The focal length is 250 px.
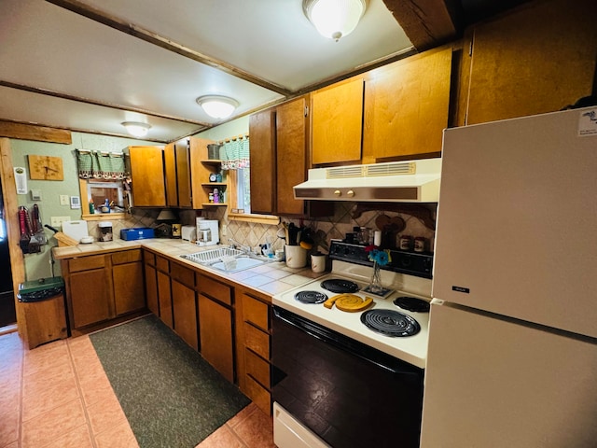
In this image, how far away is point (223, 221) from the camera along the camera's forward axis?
9.76 feet

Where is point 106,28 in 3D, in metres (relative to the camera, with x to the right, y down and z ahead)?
(-1.00, -1.02, 1.28)

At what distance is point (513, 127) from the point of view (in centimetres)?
65

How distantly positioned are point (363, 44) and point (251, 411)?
8.29 ft

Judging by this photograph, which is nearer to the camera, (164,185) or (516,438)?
(516,438)

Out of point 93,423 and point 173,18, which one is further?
point 93,423

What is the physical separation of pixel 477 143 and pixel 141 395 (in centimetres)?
261

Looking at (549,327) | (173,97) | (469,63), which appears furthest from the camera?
(173,97)

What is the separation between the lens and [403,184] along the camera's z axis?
1098mm

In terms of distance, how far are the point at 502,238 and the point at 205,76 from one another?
78.4 inches

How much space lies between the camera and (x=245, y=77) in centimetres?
179

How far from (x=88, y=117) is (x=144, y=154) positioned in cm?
68

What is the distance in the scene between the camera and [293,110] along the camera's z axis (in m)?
1.69

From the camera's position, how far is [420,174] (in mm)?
1184

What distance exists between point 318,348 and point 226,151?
2.28 metres

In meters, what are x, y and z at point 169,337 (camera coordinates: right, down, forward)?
(-1.40, 1.23, 2.67)

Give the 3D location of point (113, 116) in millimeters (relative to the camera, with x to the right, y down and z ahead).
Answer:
(-1970, -1146, 2609)

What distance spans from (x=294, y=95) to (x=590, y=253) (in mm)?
2096

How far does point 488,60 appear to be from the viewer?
0.98m

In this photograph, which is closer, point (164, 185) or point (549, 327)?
point (549, 327)

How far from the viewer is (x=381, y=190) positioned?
3.78 feet

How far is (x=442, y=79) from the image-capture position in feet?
3.58

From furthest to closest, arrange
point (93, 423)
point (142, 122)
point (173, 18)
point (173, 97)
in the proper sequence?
1. point (142, 122)
2. point (173, 97)
3. point (93, 423)
4. point (173, 18)
